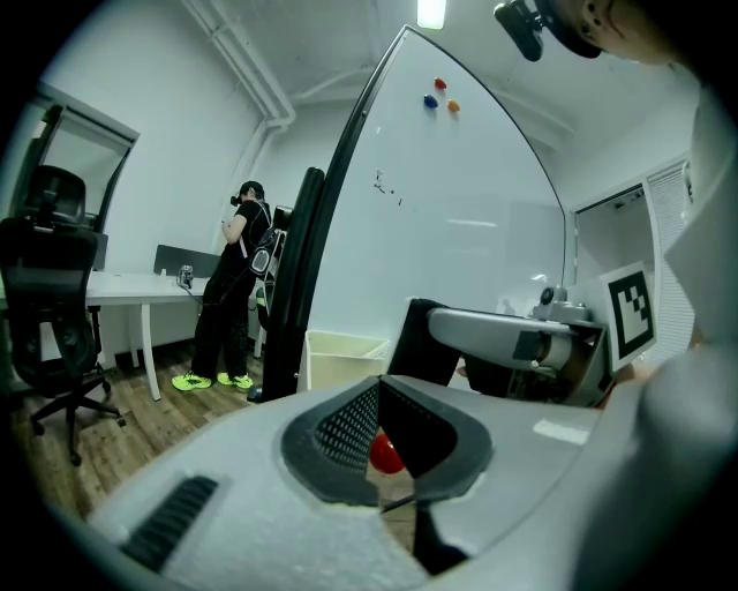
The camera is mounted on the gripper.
- the surface at (331, 195) to the person located at (240, 289) straight line: 1258 mm
- camera range to the person located at (240, 289): 1060 mm
- the surface at (378, 290) depth estimate: 211 mm
- the surface at (442, 262) distance to camera: 246 mm
- camera proximity the surface at (285, 173) vs the surface at (305, 410): the surface at (305, 410)
- farther-by the surface at (484, 255) vs the surface at (331, 195): 118 mm
- camera-to-surface at (366, 436) distance: 81 mm
